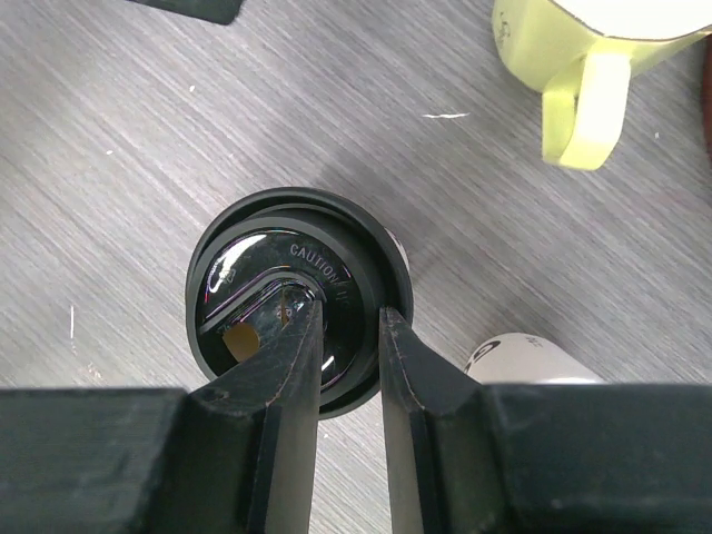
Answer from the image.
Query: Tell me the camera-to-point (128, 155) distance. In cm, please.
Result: 28.7 cm
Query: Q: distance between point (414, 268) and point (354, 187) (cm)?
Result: 6.1 cm
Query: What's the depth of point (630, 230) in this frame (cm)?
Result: 23.9 cm
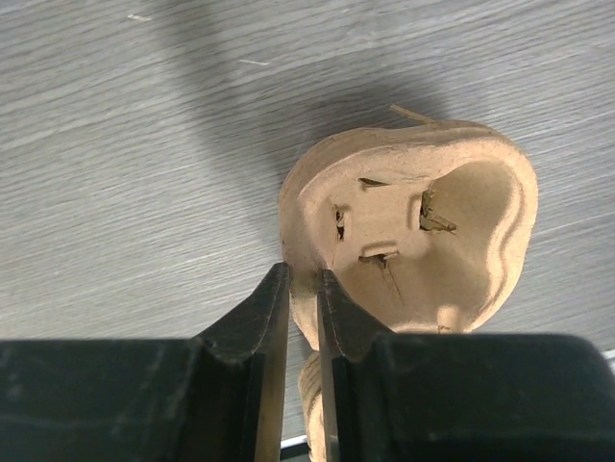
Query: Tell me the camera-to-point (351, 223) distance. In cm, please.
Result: 18.7 cm
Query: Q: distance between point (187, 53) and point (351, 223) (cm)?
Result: 10.5 cm
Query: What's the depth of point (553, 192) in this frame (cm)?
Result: 22.3 cm
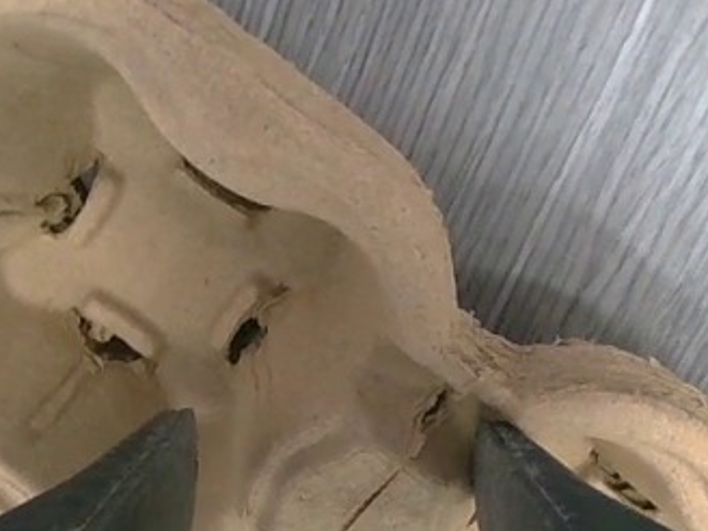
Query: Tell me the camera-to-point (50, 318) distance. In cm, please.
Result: 17.4 cm
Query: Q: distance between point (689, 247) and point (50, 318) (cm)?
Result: 13.6 cm
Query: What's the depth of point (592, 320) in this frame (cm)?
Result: 19.0 cm
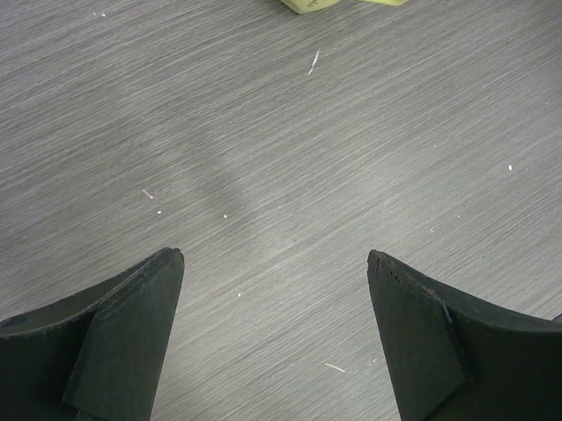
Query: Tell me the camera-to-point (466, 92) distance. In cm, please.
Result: 34.8 cm
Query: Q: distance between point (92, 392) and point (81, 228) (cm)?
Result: 23.8 cm
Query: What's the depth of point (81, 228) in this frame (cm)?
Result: 28.0 cm
